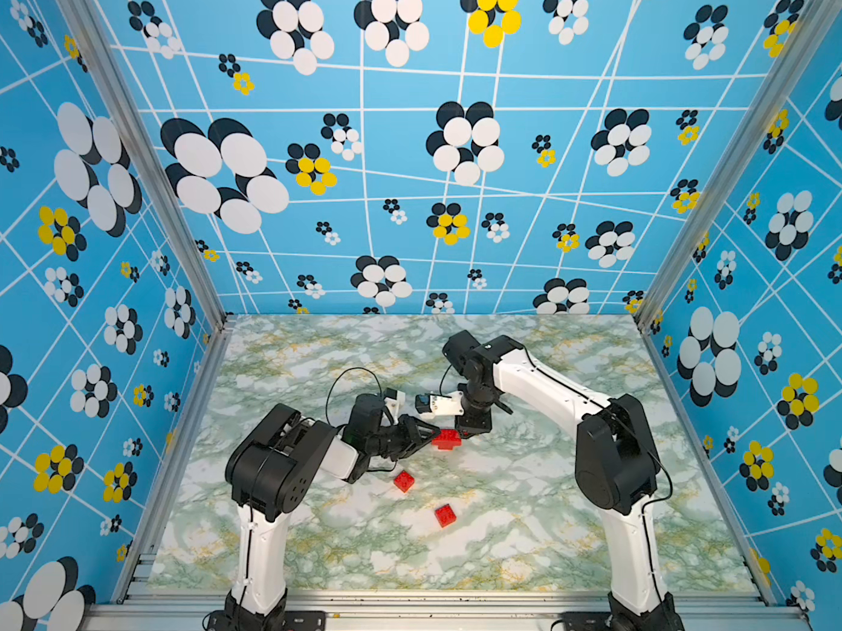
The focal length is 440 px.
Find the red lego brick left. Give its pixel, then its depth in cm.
(405, 481), 91.2 cm
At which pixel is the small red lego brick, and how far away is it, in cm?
(446, 517), 86.6 cm
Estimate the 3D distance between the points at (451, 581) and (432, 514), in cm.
12.5
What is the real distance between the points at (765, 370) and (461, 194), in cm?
69.9
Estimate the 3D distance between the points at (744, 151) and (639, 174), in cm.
18.4
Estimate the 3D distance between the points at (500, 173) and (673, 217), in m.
0.426
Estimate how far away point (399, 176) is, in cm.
96.1
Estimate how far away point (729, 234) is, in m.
0.953
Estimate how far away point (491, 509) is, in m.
0.895
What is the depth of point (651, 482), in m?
0.578
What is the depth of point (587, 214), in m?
1.018
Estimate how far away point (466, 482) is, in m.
0.933
